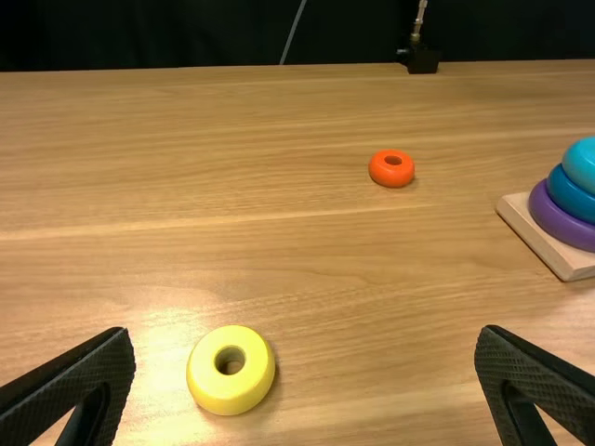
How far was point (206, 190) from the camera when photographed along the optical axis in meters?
0.336

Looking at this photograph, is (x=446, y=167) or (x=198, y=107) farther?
(x=198, y=107)

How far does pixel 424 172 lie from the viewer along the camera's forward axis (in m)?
0.367

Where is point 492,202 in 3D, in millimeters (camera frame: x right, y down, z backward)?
(177, -18, -334)

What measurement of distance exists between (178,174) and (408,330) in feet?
0.824

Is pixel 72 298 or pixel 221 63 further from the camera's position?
pixel 221 63

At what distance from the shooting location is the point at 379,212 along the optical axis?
320 mm

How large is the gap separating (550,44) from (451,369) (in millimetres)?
811

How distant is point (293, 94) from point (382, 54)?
31.5cm

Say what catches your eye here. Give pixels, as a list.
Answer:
- purple ring (557,220)

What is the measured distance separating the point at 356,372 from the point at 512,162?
0.299m

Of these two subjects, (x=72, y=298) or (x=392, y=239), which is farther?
(x=392, y=239)

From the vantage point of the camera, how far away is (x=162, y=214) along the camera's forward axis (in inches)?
12.23

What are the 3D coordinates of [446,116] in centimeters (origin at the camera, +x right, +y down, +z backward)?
(18.5, -13.3, -45.9)

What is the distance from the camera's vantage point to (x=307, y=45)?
2.229 feet

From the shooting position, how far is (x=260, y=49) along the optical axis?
0.674m

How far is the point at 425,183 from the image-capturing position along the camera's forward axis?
1.156 ft

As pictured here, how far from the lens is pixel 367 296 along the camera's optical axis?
0.832 feet
